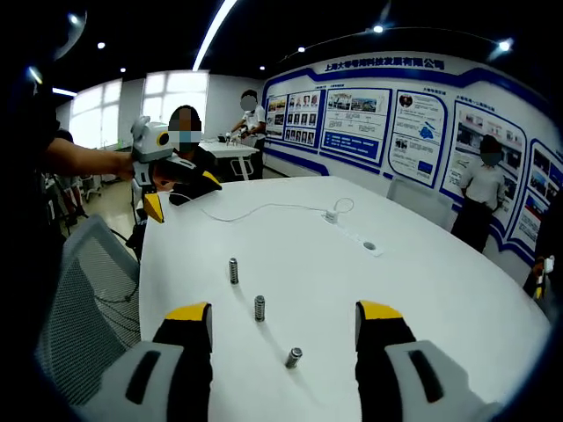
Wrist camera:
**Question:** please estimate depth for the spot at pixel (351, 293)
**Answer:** 34.6 centimeters

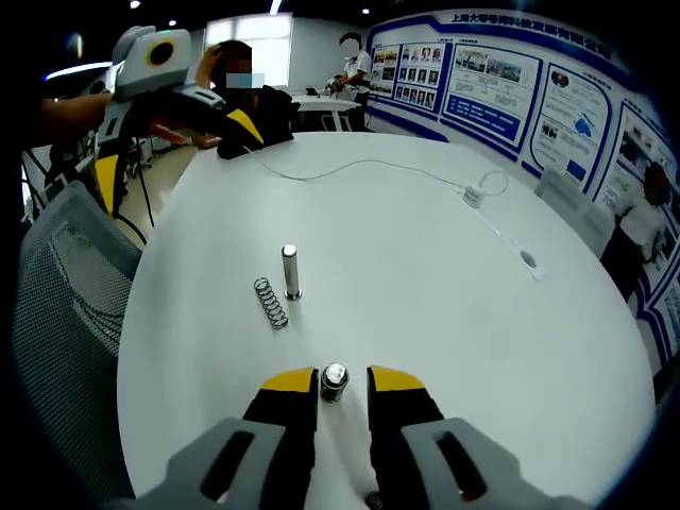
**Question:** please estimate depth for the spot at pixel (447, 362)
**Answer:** 17.4 centimeters

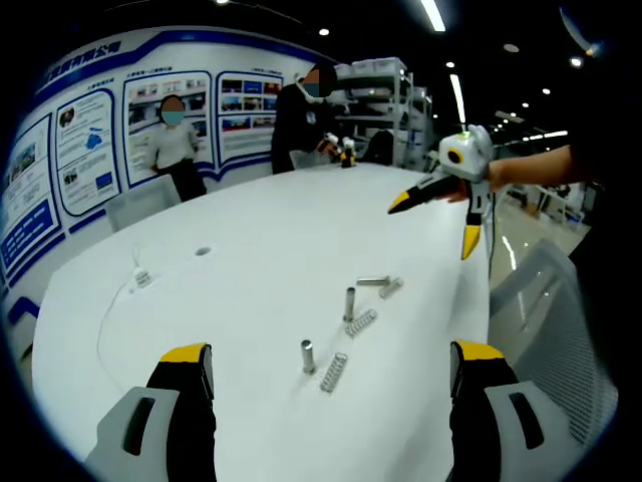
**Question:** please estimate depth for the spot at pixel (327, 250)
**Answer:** 47.1 centimeters

